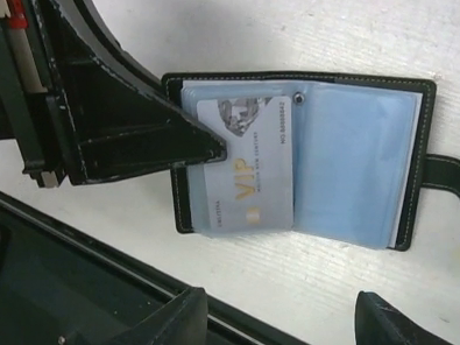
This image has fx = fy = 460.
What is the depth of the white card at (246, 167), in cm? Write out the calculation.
Actual span ~ 8.6 cm
Opposite edges: (243, 98), (249, 230)
Apparent span = sqrt((249 - 243)**2 + (230 - 98)**2) = 132 px
Distance from the camera = focal length * actual span / apparent span = 460 * 8.6 / 132 = 30.0 cm
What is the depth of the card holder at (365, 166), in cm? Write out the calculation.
Actual span ~ 10.1 cm
Opposite edges: (326, 236), (336, 74)
Apparent span = sqrt((336 - 326)**2 + (236 - 74)**2) = 162 px
Distance from the camera = focal length * actual span / apparent span = 460 * 10.1 / 162 = 28.7 cm
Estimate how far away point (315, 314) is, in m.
0.318
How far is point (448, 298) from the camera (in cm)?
28.7
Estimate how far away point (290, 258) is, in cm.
31.9
